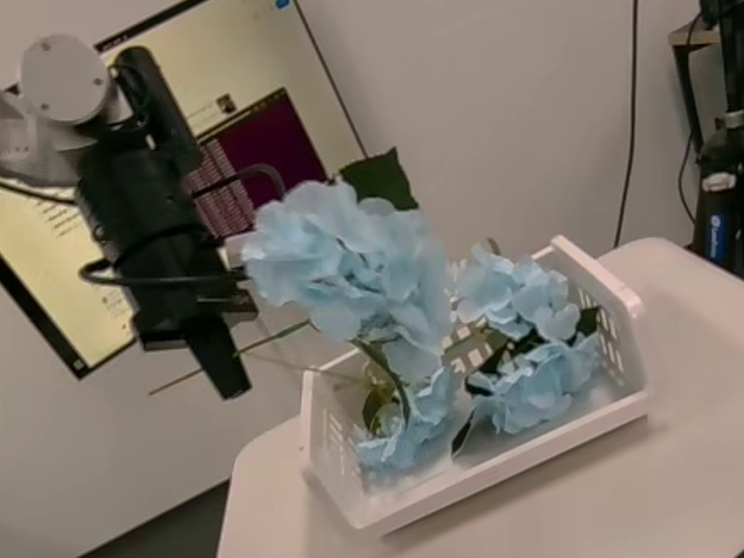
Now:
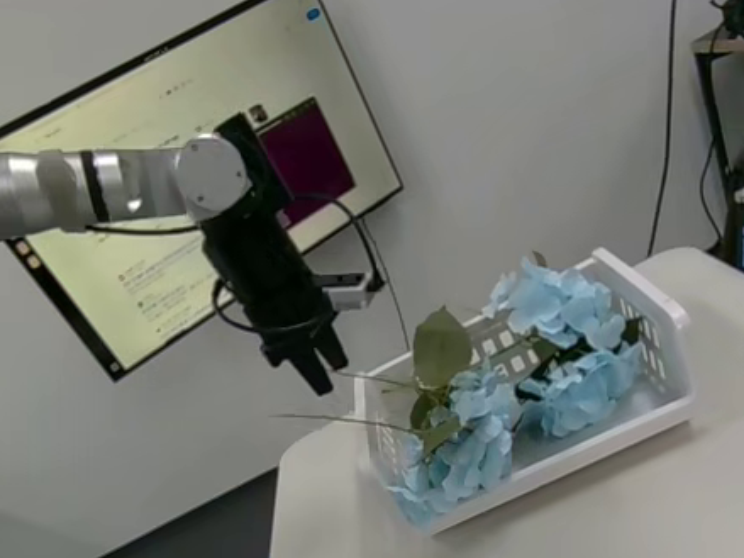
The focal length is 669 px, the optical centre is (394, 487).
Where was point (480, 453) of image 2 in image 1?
[428, 452]
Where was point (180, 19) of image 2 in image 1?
[145, 6]
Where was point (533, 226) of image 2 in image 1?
[510, 221]
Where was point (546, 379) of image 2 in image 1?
[497, 372]
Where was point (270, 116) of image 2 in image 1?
[238, 107]
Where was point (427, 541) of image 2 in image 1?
[375, 545]
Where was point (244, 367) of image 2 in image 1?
hidden
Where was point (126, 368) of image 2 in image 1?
[90, 366]
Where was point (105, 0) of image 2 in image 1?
out of view
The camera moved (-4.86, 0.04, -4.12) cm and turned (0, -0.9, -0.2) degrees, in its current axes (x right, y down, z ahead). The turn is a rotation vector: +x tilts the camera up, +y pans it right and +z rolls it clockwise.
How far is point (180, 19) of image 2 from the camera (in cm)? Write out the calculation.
In image 1: (145, 6)
Lens distortion: too large to triangulate
Depth by eye ≈ 184.7 cm
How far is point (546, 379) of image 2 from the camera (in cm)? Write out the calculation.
In image 1: (497, 372)
Lens distortion: small
Corrected for the turn = (497, 372) rotated by (0, 0.9, 0.2) degrees = (508, 372)
Disparity in x = 508 - 546 = -38 px
Pixels from centre = 508 - 394 = 114 px
Depth = (focal length · move right - pixels from centre · move ahead) / disparity = (669 · (-4.86) - 114 · (-4.12)) / (-38) = (-3251.34 - (-469.68)) / (-38) = -2781.66 / (-38) = 73.2 cm
